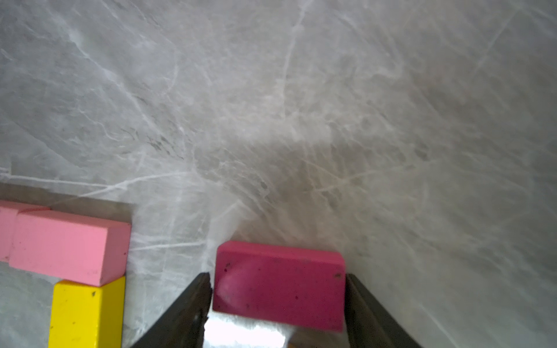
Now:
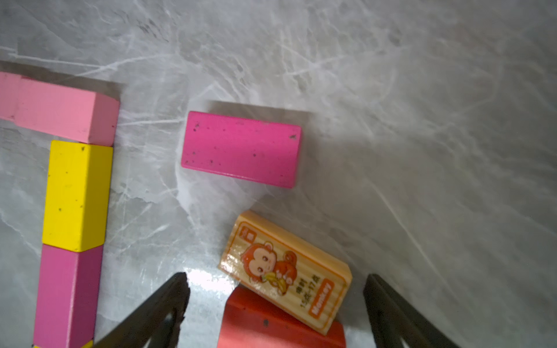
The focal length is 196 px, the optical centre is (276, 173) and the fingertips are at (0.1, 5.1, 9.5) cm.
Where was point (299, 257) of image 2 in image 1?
out of view
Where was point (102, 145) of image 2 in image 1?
[114, 280]
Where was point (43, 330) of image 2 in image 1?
out of view
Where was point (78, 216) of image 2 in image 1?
out of view
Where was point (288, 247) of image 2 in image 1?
out of view
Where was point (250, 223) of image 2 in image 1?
out of view
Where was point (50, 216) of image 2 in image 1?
out of view
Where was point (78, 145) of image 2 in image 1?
[88, 289]
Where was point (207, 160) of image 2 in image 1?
[243, 304]
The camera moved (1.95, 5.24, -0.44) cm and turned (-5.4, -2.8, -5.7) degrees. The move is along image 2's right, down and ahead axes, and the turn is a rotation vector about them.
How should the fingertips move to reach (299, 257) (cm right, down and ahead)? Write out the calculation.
In image 1: out of view, so can't triangulate
Depth ≈ 9.3 cm
Right of the camera ≈ 1.1 cm
Down from the camera ≈ 3.7 cm
From the fingertips = (right, down, depth) − fingertips = (1.1, 3.7, 9.3) − (0.1, 5.1, 9.5) = (1.0, -1.4, -0.2) cm
Between the fingers? maybe
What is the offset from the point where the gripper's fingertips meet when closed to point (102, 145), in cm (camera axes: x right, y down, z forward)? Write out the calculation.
In image 1: (114, 280)
Lens distortion: small
Corrected for the turn = (114, 280) rotated by (5.4, 2.8, 5.7) degrees = (127, 239)
Parallax in y = 239 − 145 = 94 px
Pixels from centre = 239 − 173 = 66 px
Depth = (focal length × move down − pixels from centre × move ahead) ÷ parallax = (196 × 5.24 − 66 × (-0.44)) ÷ 94 = (1027.04 − (-29.04)) ÷ 94 = 1056.08 ÷ 94 = 11.2 cm
Right of the camera = (x − centre x) × depth ÷ focal length = (102 − 276) × 11.2 ÷ 196 = -9.9 cm
Down from the camera = (y − centre y) × depth ÷ focal length = (145 − 173) × 11.2 ÷ 196 = -1.6 cm
From the fingertips = (right, down, depth) − fingertips = (-9.9, -1.6, 11.2) − (0.1, 5.1, 9.5) = (-10.0, -6.7, 1.7) cm
Between the fingers? no
